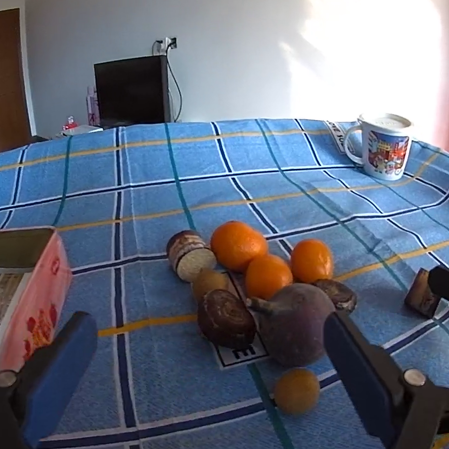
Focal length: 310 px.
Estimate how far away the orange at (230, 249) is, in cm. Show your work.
Actual size ~ 3.9 cm
Opposite edges: (217, 260), (256, 230)
Size in the image = sqrt((256 - 217)**2 + (260 - 230)**2) = 49 px
Depth = focal length * actual size / size in the image = 310 * 3.9 / 49 = 24.7 cm
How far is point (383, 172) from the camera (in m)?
0.43
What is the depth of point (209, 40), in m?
1.37
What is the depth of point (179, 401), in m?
0.15
